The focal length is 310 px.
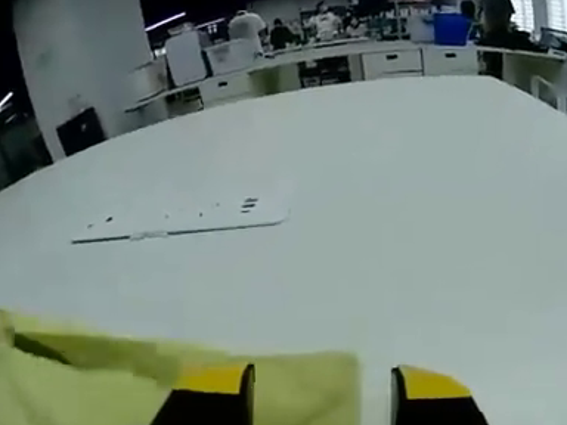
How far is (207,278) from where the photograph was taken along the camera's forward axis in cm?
22.4

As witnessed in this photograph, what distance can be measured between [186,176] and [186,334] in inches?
11.11

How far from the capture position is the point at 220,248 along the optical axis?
9.97 inches

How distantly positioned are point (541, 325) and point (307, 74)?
4718 mm

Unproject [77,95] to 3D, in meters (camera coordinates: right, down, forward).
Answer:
(-1.806, -1.015, 2.131)

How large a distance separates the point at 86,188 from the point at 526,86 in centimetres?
314.0

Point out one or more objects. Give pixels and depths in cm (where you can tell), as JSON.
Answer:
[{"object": "template", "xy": [180, 223], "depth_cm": 30.6}, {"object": "garment", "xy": [77, 412]}]

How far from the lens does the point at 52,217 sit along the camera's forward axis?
462 mm

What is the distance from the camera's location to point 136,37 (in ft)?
8.65

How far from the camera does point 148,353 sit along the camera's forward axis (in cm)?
16.5

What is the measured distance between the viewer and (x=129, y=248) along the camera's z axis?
0.29 meters

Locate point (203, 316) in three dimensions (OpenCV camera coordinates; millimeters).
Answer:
(-54, 67, 191)

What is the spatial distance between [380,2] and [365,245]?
5.93 metres

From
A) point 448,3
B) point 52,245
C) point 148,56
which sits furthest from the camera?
point 448,3

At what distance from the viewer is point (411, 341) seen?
14.0 centimetres

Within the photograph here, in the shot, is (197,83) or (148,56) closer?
(197,83)

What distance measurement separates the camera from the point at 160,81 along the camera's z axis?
2233 millimetres

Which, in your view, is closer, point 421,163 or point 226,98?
point 421,163
